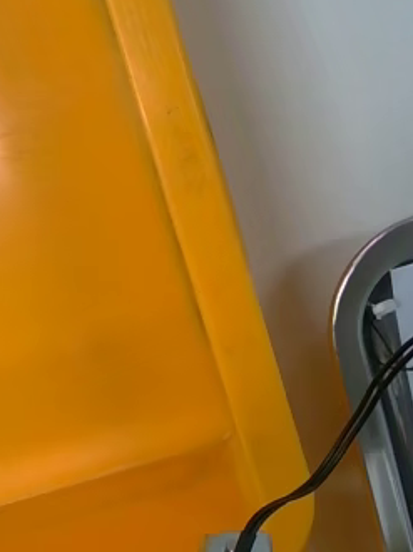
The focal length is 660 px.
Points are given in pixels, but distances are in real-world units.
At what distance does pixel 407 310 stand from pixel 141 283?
0.336 ft

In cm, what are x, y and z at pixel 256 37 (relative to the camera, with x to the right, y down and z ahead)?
(1.8, -8.6, 23.6)

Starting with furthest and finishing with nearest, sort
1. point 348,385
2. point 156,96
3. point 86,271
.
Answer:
point 86,271 > point 348,385 > point 156,96

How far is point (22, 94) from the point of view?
0.238m

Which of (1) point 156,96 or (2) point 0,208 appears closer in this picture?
(1) point 156,96

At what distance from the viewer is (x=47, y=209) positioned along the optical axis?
0.245 m

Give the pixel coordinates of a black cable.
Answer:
(367, 407)

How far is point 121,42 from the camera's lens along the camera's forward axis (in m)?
0.173

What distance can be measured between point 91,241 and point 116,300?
2.4cm

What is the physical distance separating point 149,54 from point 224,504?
14.6cm

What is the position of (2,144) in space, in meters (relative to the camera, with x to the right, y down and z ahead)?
(-0.073, -0.047, 0.240)

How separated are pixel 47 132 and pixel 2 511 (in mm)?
148

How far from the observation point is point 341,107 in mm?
241

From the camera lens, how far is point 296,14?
23.5cm

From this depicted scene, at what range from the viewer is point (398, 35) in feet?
0.776

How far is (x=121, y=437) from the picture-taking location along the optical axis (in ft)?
0.853

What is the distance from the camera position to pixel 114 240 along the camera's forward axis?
24.7 cm

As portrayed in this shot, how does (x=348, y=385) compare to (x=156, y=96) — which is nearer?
(x=156, y=96)
